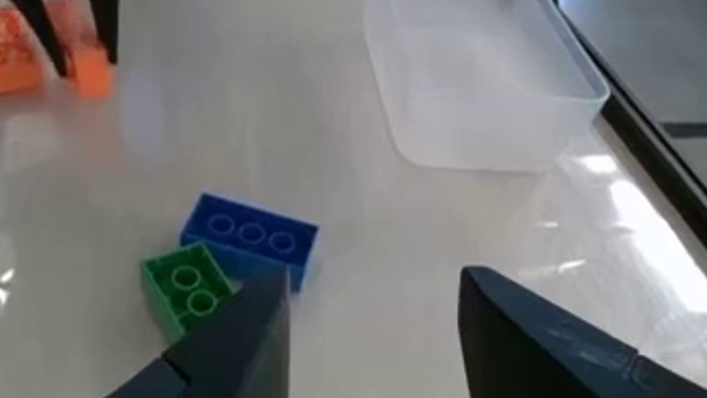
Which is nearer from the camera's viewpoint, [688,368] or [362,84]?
[688,368]

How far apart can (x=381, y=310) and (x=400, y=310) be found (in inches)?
0.41

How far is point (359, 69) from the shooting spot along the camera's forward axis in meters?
0.506

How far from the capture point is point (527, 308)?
0.091 metres

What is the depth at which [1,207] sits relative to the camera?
0.352m

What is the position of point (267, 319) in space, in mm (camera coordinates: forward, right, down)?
(85, -11, 15)

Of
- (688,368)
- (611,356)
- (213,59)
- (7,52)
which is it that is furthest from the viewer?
(213,59)

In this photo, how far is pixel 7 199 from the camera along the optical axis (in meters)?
0.356

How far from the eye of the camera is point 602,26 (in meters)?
2.395

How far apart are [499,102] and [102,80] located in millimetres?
240

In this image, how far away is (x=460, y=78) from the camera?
0.517 metres

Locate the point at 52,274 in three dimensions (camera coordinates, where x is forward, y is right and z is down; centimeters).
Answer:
(33.0, -14.5, 3.6)

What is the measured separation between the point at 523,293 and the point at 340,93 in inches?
15.57

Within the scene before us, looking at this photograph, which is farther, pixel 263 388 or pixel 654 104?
pixel 654 104

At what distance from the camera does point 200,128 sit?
1.399ft

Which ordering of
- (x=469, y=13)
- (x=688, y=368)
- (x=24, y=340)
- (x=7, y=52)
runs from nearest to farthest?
(x=24, y=340) → (x=688, y=368) → (x=7, y=52) → (x=469, y=13)

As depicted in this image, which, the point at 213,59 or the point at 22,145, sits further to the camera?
the point at 213,59

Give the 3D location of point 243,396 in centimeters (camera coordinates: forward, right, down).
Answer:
(6.8, -1.1, 1.9)

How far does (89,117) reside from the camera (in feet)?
1.354

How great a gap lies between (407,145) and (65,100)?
0.212 m

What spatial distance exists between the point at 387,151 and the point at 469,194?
58 millimetres

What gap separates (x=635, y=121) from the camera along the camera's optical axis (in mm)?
505

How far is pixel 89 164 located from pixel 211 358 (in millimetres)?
340
